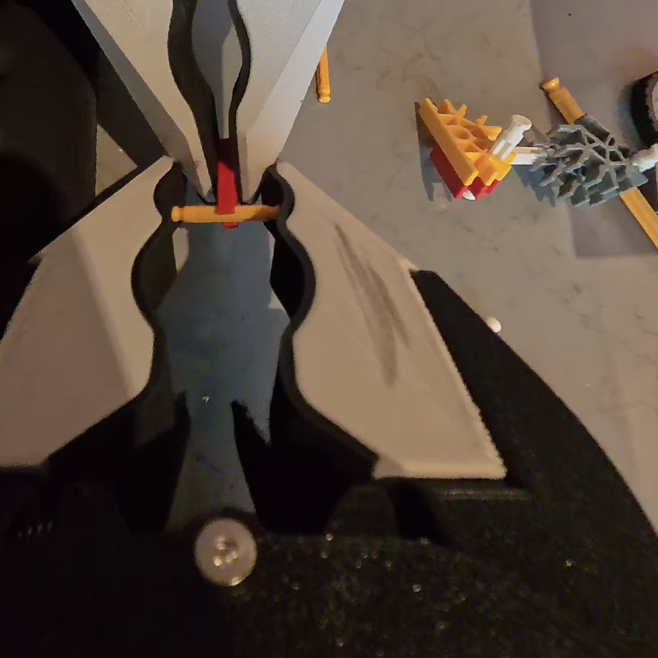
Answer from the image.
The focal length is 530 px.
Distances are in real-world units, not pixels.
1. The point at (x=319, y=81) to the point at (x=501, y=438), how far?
13.4 centimeters or so.
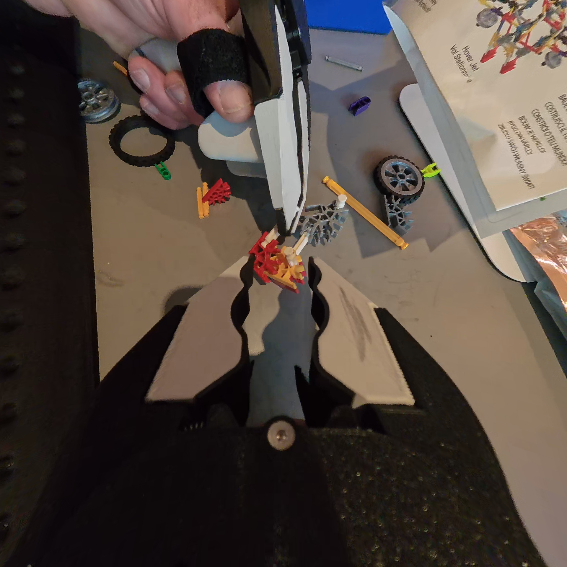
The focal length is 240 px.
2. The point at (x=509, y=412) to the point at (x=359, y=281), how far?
13.5 centimeters or so.
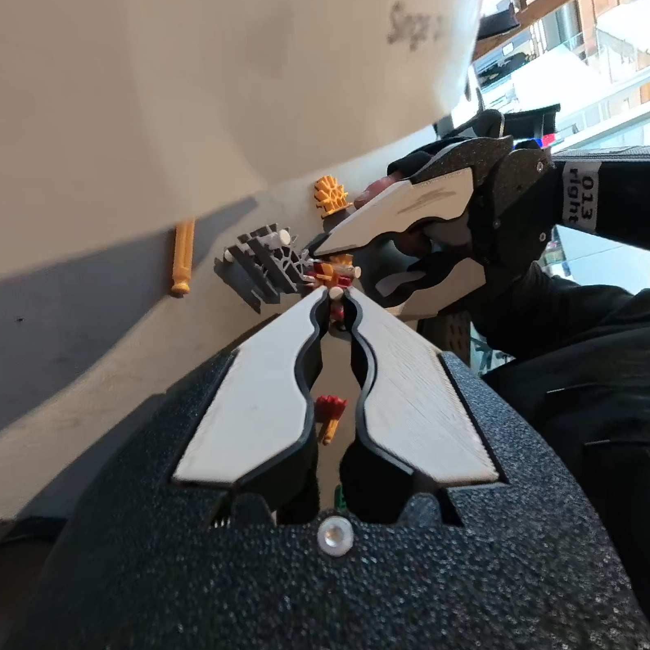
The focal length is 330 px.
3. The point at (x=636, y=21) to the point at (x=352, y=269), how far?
666.8 centimeters or so.
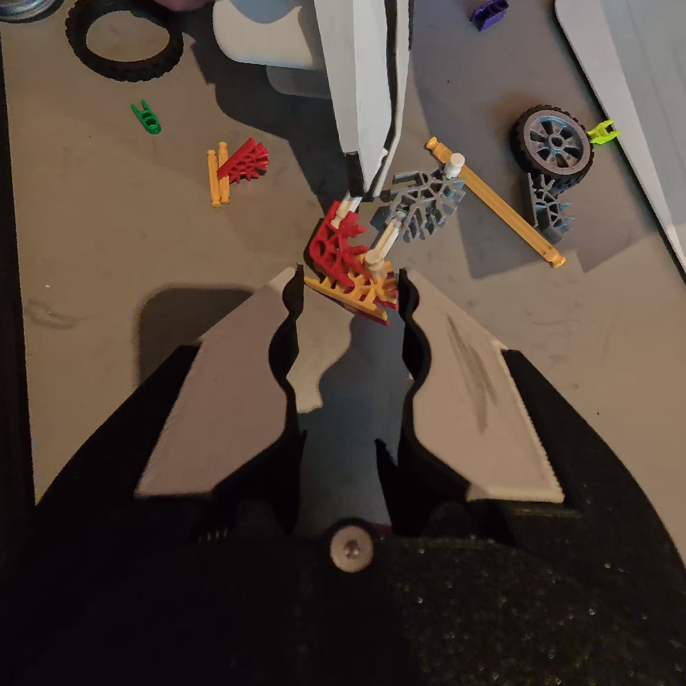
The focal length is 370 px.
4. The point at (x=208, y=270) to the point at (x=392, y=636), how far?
13.5 centimeters or so.
